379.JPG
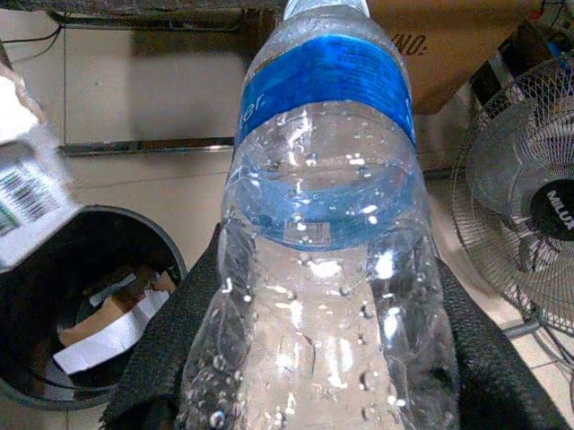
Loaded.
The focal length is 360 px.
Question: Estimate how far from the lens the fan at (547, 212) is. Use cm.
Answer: roughly 61.8 centimetres

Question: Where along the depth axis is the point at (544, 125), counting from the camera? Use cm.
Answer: roughly 62.1 centimetres

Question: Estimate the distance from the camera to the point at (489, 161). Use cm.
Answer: roughly 70.4 centimetres

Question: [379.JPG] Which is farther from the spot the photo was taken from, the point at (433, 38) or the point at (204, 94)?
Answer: the point at (204, 94)

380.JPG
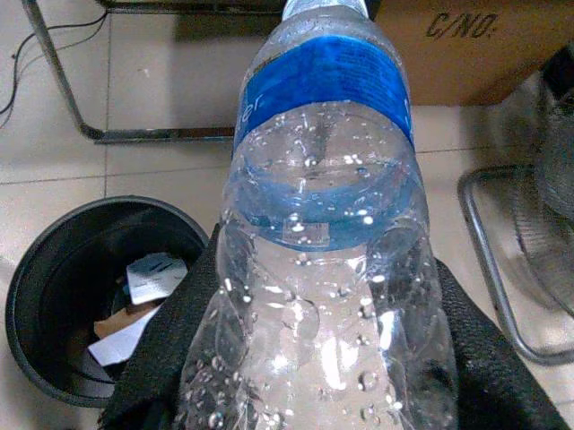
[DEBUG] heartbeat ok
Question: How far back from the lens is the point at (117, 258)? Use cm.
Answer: roughly 62.9 centimetres

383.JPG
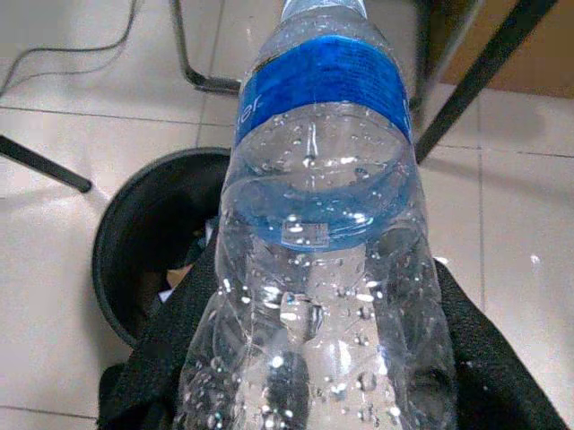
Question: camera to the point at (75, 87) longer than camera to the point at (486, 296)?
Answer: yep

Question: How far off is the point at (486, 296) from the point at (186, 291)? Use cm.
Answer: roughly 71.0 centimetres

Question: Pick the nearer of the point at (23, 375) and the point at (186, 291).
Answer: the point at (186, 291)

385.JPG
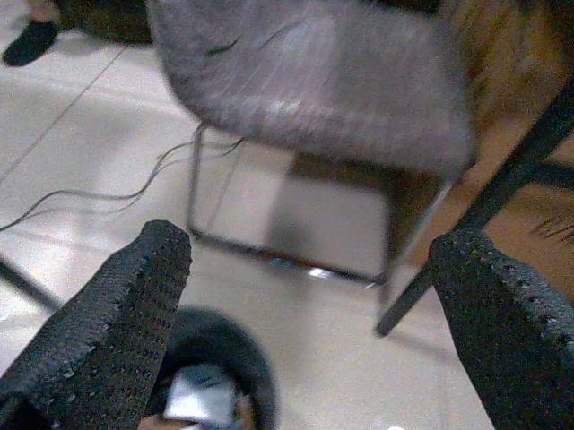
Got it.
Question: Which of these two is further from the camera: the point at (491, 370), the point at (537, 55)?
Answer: the point at (537, 55)

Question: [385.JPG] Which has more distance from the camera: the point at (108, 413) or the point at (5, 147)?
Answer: the point at (5, 147)

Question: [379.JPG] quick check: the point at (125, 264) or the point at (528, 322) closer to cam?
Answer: the point at (125, 264)

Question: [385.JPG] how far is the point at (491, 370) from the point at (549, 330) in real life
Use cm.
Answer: roughly 1.8 centimetres

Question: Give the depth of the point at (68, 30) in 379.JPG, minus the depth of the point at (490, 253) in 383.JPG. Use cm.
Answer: 23.2 centimetres

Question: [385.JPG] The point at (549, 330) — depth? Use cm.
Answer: roughly 6.1 centimetres

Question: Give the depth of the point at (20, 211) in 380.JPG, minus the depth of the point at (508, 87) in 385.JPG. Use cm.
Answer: 23.2 centimetres

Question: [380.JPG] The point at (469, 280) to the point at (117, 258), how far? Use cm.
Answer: roughly 70.3 centimetres

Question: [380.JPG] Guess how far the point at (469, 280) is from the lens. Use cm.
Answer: roughly 77.3 centimetres

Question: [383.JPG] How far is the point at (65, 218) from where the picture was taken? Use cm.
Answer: roughly 70.9 centimetres

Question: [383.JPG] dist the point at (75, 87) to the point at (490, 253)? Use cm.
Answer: roughly 90.6 centimetres

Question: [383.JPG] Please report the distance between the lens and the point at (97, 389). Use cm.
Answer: roughly 63.8 centimetres

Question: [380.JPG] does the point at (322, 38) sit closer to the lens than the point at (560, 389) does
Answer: yep

